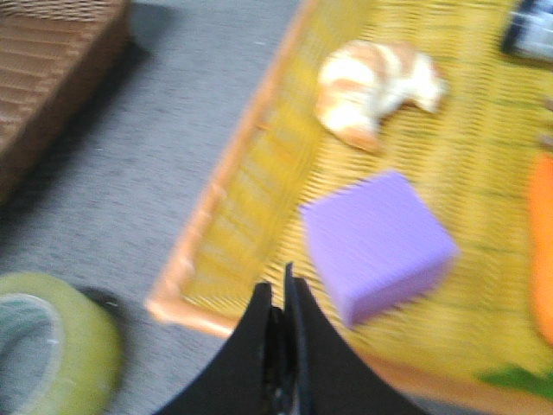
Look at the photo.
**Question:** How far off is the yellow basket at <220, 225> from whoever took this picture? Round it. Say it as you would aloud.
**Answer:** twenty-six centimetres

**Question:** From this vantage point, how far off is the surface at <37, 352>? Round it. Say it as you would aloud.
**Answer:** thirty centimetres

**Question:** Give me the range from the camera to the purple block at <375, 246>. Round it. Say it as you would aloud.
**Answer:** twenty-two centimetres

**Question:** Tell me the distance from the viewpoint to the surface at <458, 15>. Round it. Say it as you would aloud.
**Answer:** forty centimetres

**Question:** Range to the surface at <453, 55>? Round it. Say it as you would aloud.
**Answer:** thirty-eight centimetres

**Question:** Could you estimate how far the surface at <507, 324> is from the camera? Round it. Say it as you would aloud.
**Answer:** twenty-five centimetres

